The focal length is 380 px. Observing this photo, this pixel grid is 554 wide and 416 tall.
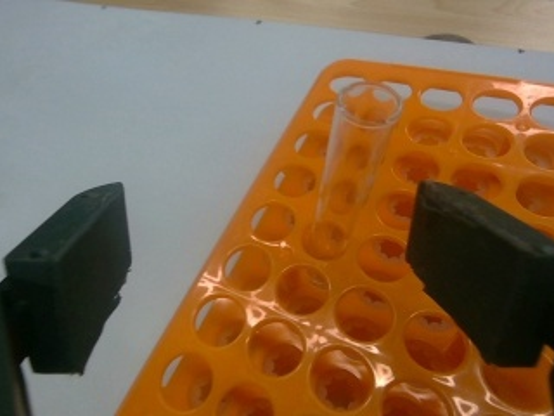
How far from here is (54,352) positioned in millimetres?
66

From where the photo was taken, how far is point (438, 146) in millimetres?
168

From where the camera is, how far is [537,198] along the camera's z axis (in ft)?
0.490

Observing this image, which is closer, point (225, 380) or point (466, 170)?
point (225, 380)

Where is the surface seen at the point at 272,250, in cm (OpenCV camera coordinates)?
(-0.2, 1.7, 14.8)

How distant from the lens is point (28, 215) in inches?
9.47

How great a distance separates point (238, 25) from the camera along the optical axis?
338 millimetres

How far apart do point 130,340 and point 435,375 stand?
139 millimetres

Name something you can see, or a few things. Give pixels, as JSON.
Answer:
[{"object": "clear tube", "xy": [350, 160]}]

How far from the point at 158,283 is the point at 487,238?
166 millimetres

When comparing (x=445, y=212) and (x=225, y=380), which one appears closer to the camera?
(x=445, y=212)

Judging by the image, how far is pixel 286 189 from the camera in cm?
16.8

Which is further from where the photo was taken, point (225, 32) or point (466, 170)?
point (225, 32)

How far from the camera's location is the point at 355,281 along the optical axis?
13.7cm

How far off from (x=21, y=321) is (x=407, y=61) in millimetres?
283

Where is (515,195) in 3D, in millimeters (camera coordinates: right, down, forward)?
(89, -5, 150)

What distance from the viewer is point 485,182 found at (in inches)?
6.21

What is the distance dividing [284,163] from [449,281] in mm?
99
